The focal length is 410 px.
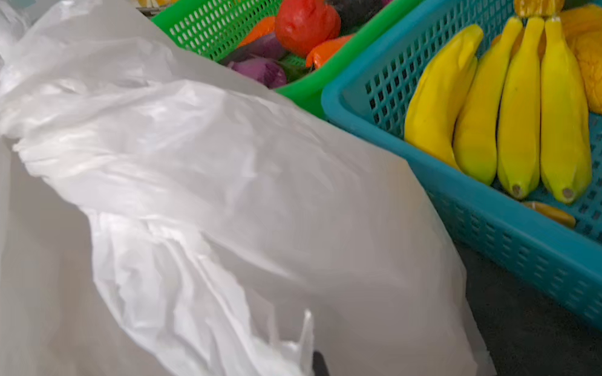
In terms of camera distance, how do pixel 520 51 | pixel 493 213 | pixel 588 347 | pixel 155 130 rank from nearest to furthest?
pixel 155 130 → pixel 493 213 → pixel 588 347 → pixel 520 51

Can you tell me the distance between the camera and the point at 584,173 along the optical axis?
27.8 centimetres

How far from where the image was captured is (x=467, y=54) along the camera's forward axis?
1.073 feet

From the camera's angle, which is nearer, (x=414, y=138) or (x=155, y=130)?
(x=155, y=130)

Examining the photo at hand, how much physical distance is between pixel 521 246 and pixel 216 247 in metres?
0.212

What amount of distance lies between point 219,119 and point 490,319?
249mm

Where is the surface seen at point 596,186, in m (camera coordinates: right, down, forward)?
(0.233, -0.002, 0.320)

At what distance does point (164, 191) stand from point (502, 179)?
270 mm

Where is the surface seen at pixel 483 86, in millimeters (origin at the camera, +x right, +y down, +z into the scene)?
(163, -86, 356)

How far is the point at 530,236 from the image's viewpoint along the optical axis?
200 mm

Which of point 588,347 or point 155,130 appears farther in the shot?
point 588,347

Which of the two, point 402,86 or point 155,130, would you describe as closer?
point 155,130

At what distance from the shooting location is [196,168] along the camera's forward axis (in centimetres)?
10.4

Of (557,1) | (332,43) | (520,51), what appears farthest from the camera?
(332,43)

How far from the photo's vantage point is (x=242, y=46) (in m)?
0.471

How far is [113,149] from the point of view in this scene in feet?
0.342

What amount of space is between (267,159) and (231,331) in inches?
1.72

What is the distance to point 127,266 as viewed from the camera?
0.096 metres

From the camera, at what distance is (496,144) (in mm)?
320

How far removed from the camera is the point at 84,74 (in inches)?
4.70

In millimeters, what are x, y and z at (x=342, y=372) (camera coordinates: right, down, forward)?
(11, 45, 111)

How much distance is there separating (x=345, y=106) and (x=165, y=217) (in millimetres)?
217

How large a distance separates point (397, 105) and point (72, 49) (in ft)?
0.878
